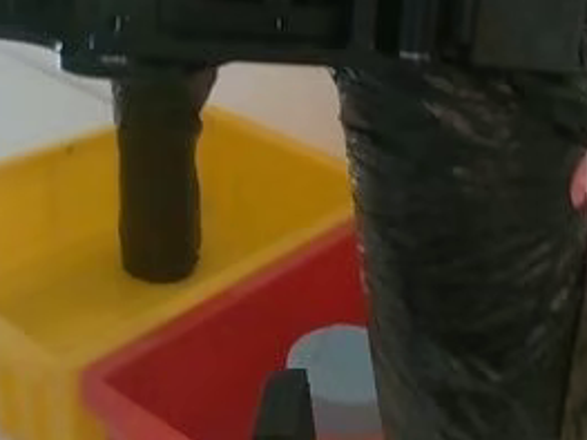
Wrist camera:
| the spot at (63, 228) depth from viewpoint | 56.2 centimeters |
| the spot at (235, 173) depth from viewpoint | 59.4 centimeters |
| the spot at (512, 362) depth from viewpoint | 15.9 centimeters |
| the spot at (119, 141) depth from viewpoint | 49.0 centimeters |
| the spot at (235, 182) depth from viewpoint | 59.6 centimeters |
| the spot at (474, 436) depth from viewpoint | 16.7 centimeters |
| the spot at (7, 150) depth value | 65.6 centimeters |
